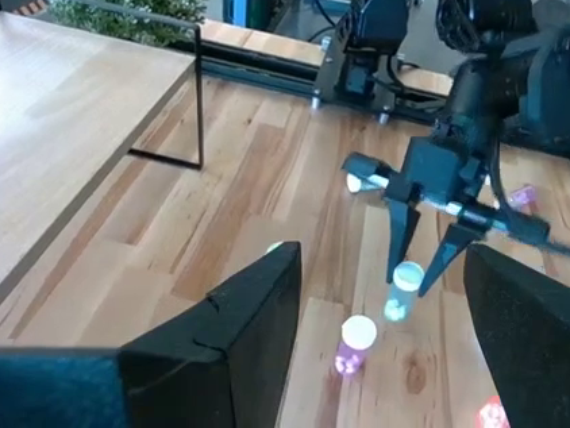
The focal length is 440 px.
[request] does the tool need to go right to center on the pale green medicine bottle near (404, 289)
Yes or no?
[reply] yes
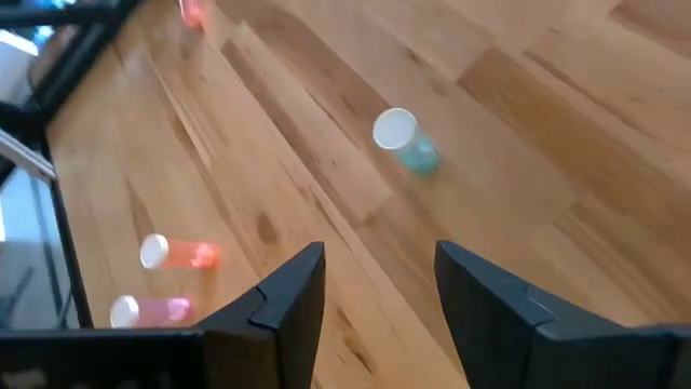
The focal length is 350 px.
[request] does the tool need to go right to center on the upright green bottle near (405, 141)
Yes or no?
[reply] yes
